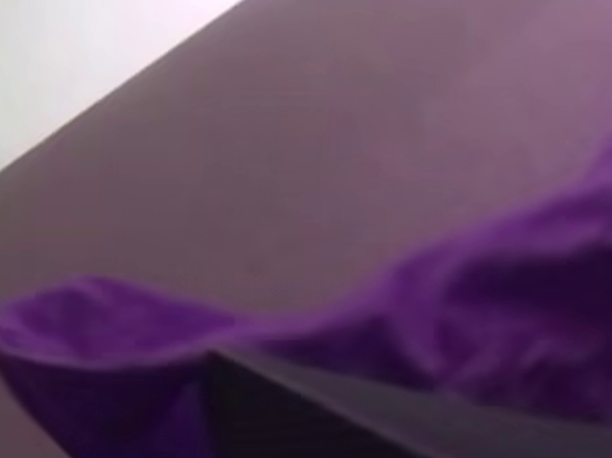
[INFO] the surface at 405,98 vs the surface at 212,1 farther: the surface at 212,1
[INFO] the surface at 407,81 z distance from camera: 372 millimeters
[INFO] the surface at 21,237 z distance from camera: 353 millimeters
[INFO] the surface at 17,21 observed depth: 452 millimeters
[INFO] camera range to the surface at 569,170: 339 millimeters
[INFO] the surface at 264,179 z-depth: 355 millimeters
